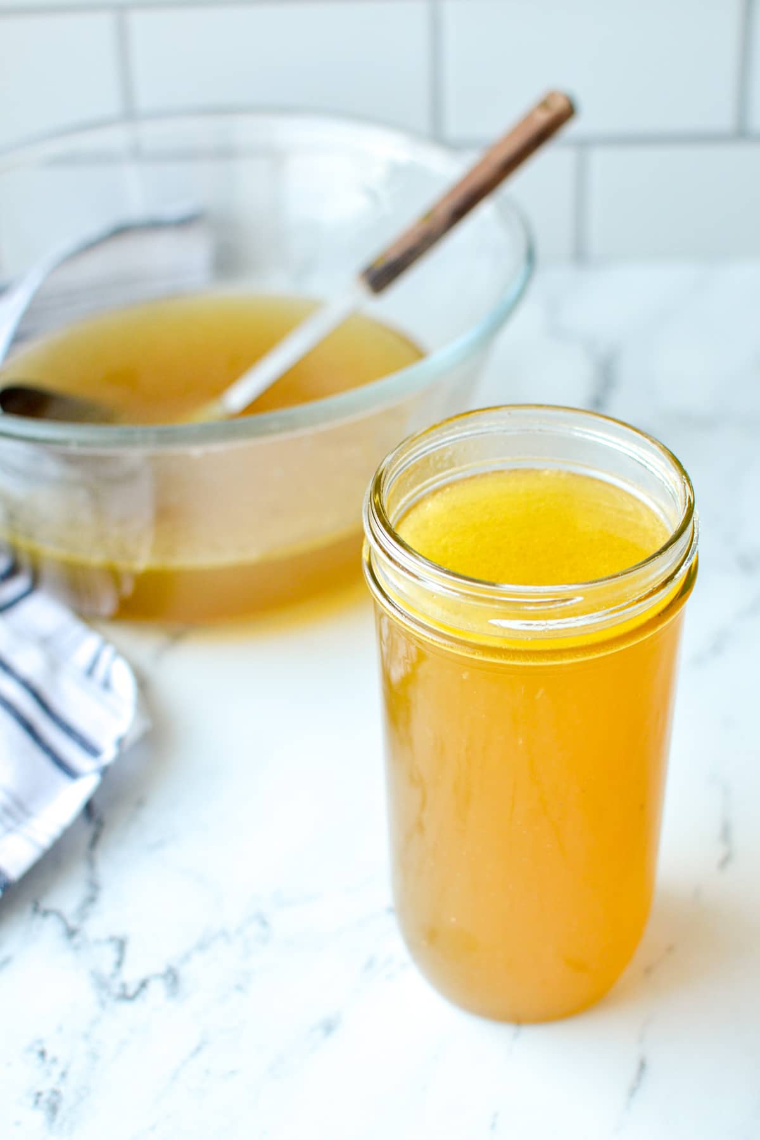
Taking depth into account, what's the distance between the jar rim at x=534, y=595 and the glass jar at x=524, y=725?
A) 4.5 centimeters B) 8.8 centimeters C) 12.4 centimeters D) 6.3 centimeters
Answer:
A)
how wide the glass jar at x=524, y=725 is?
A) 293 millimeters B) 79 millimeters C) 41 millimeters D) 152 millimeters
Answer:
B)
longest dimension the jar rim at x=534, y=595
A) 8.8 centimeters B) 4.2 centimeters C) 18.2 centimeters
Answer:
A)
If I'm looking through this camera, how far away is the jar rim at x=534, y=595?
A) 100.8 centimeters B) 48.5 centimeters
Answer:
B)
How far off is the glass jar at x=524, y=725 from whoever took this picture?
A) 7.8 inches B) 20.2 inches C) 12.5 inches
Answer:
B)
